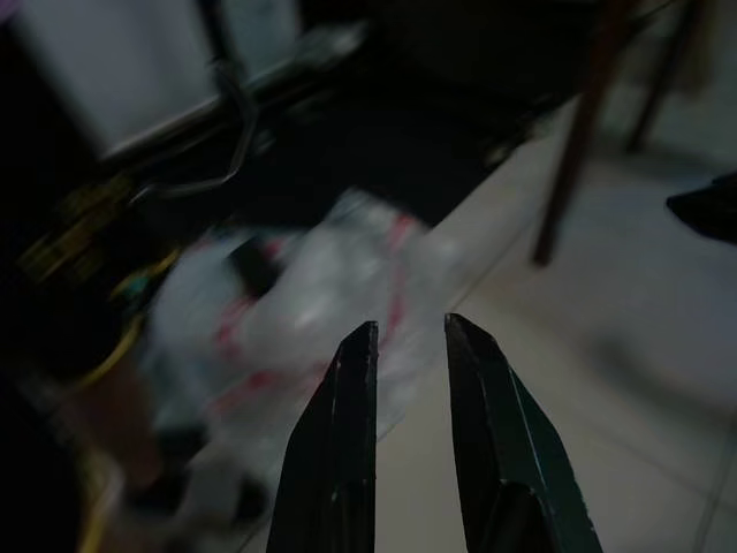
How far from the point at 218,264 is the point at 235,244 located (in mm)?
58

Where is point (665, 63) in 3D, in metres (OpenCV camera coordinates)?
(0.743, -0.532, 1.188)

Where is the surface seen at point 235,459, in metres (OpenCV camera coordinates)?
(-0.245, 0.331, 0.823)

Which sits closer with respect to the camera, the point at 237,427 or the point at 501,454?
the point at 501,454

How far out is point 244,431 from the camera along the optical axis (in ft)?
2.760

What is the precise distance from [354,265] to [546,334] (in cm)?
45.1

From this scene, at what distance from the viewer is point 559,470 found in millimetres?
69

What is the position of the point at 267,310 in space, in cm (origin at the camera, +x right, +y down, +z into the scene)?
(-17.3, 6.2, 76.0)

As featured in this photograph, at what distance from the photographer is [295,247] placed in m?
0.825

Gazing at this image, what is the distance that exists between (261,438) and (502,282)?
61.9 centimetres

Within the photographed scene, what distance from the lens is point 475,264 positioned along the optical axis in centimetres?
111.8

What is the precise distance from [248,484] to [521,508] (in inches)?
32.72

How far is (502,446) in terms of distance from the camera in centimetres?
7.1

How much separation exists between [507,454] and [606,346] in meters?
1.008

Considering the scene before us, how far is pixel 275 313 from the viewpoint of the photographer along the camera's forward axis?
0.745 meters

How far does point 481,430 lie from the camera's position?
0.076m

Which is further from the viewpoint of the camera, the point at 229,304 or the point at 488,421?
the point at 229,304

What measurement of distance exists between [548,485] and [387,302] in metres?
0.794

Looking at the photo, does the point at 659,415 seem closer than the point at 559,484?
No

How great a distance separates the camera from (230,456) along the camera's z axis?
0.826 metres

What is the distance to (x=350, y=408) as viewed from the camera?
0.077m
